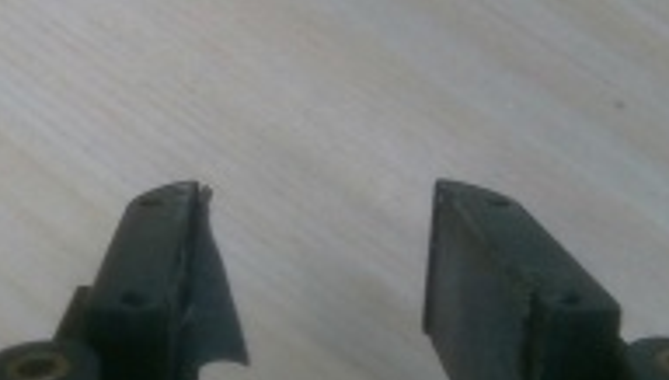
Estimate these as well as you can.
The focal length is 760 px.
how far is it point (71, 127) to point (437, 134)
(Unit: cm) Just about 7.1cm.
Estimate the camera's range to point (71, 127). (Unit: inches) 5.7in.
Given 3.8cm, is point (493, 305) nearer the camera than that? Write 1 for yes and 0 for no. 0
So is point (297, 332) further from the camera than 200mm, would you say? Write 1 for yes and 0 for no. 0
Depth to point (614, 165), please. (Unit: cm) Its depth is about 14.8cm.
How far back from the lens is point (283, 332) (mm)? Close to 139mm.
